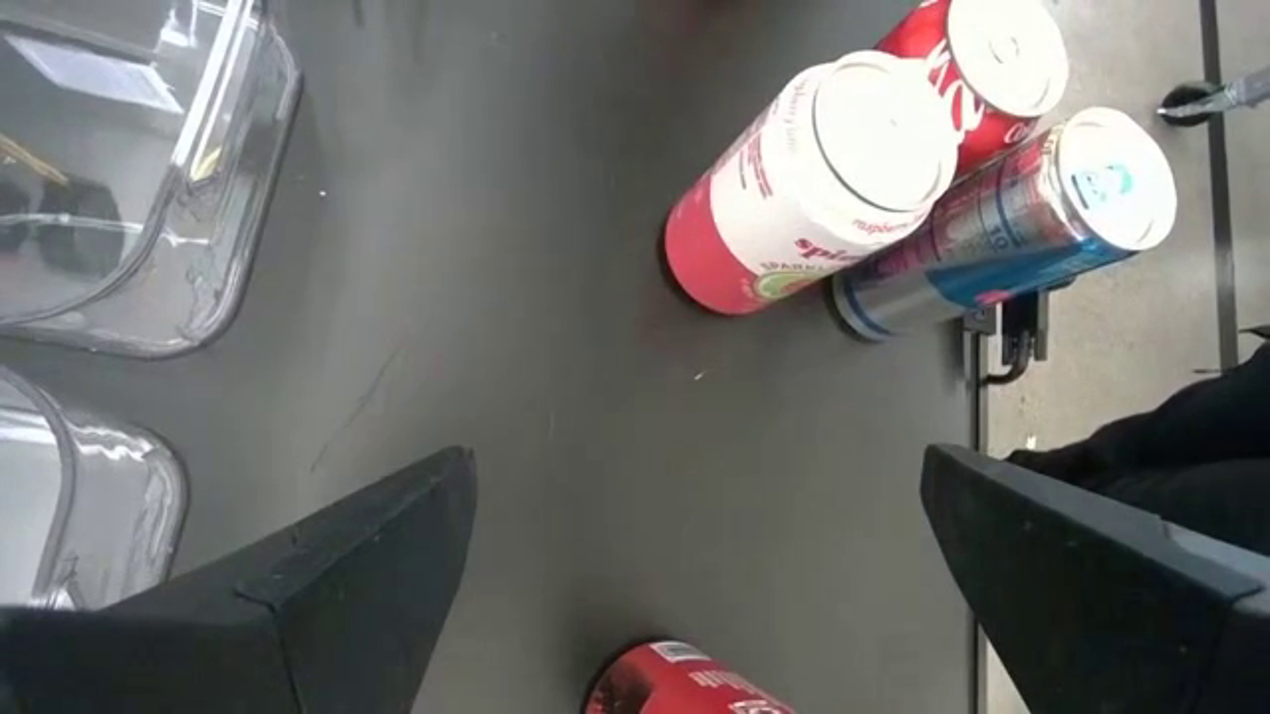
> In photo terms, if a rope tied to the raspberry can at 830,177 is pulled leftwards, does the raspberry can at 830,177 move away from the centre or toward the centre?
Toward the centre
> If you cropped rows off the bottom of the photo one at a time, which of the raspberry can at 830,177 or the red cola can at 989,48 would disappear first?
The raspberry can
